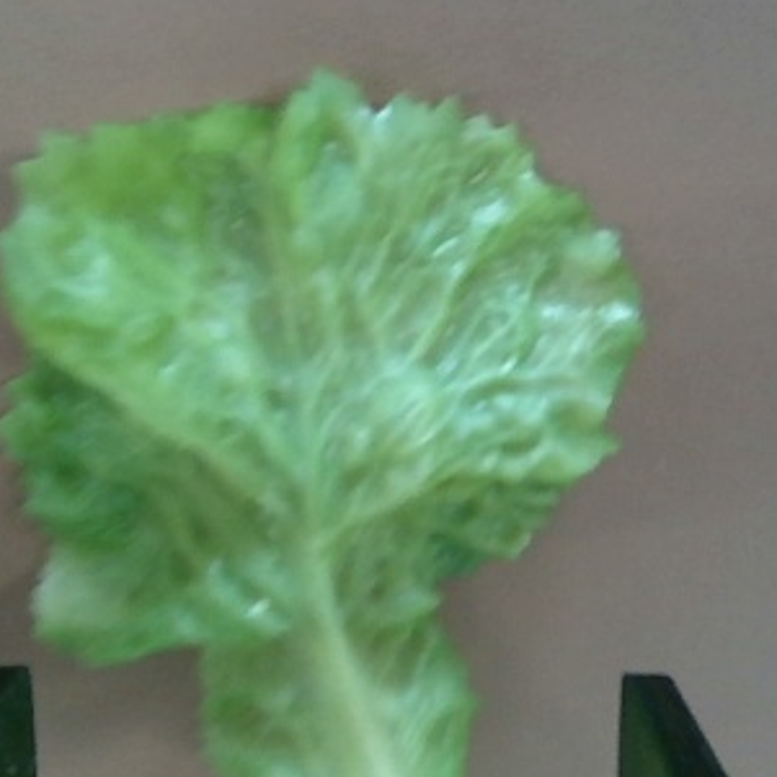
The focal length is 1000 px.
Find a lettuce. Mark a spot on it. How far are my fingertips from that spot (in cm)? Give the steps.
Where the fingertips would meet: pixel (335, 695), depth ≈ 16.4 cm
Lettuce: pixel (329, 339), depth ≈ 17.1 cm
Ahead = object depth - fingertip depth = 17.1 - 16.4 = 0.7 cm
Right of the fingertips ≈ -0.1 cm
Down from the fingertips ≈ -5.8 cm
Distance = √(ahead² + right² + down²) = √(0.7² + (-0.1)² + (-5.8)²) = 5.8 cm
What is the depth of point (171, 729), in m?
0.218
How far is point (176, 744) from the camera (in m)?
0.220
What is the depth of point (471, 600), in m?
0.216
